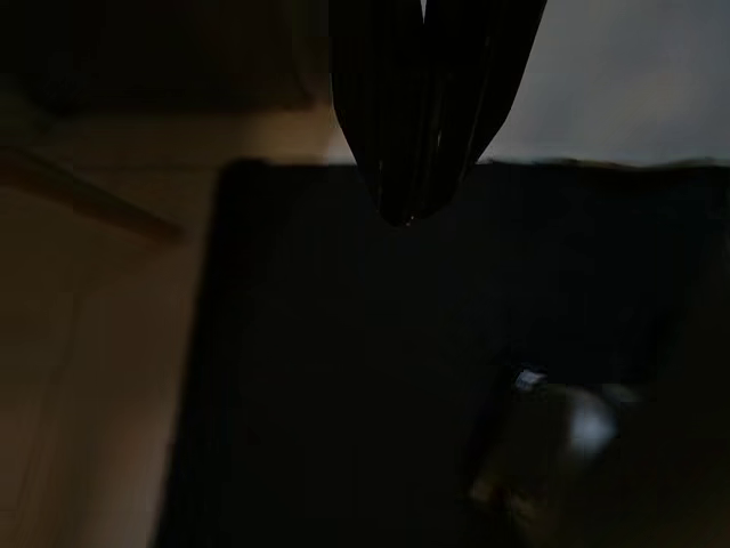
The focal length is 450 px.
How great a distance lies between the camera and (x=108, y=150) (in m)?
0.816

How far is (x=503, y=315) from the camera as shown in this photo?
49.5cm

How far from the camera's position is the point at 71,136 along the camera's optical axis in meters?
0.843

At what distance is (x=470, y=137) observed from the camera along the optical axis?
0.258 ft

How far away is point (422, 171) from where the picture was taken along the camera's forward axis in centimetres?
8.5

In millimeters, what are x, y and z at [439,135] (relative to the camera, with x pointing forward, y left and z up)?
(78, -13, 25)

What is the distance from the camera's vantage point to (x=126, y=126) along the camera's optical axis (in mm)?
820

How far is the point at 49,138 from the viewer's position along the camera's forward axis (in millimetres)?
848

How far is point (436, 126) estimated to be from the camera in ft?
0.249

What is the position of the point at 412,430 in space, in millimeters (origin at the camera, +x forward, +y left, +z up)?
(460, -48, -152)

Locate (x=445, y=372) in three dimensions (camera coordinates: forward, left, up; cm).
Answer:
(47.7, -8.4, -9.6)

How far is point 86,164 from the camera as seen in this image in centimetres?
82.3
